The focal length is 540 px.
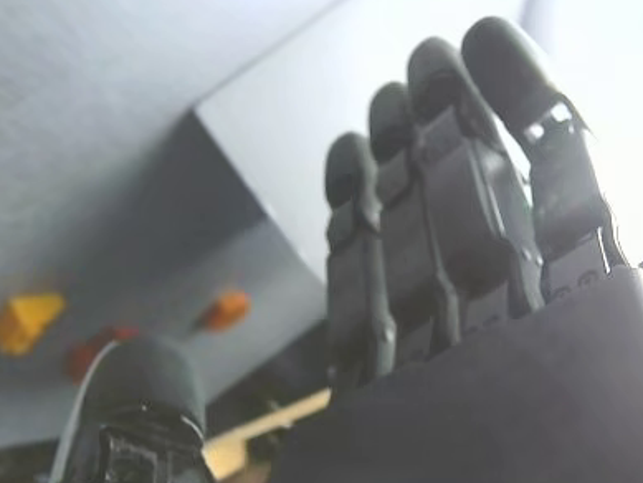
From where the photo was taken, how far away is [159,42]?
0.839ft

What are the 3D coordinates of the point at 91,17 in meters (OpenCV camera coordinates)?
(-0.088, -0.087, 0.228)

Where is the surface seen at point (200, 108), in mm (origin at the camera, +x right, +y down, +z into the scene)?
(-62, -69, 299)

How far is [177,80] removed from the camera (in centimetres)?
28.1

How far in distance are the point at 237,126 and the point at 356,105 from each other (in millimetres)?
62

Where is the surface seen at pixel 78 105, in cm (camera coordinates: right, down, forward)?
(-10.7, -6.0, 26.0)

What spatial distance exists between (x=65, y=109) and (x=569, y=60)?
0.376m

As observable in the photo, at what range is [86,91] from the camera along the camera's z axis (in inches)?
10.09

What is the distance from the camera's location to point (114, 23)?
23.5 cm

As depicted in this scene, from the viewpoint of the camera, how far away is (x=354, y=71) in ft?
0.942

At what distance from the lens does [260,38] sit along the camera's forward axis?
0.947 ft

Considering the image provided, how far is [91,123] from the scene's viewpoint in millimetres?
273

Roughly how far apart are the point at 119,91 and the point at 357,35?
121 millimetres

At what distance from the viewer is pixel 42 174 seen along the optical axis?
28.3cm

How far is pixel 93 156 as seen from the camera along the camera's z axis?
29.2cm
